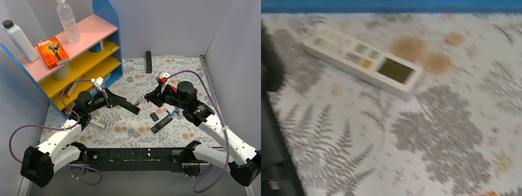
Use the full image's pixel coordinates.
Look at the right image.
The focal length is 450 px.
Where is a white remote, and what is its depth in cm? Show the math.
Position in the image: (359, 57)
Edge pixels: (354, 75), (367, 45)
Size in the image = √((367 - 354)² + (75 - 45)²) = 33 px
Actual size ≈ 3.8 cm
Distance = focal length · actual size / size in the image = 450 · 3.8 / 33 = 51.8 cm
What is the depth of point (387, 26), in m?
0.534
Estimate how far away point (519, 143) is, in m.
0.449
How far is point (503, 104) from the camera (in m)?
0.470
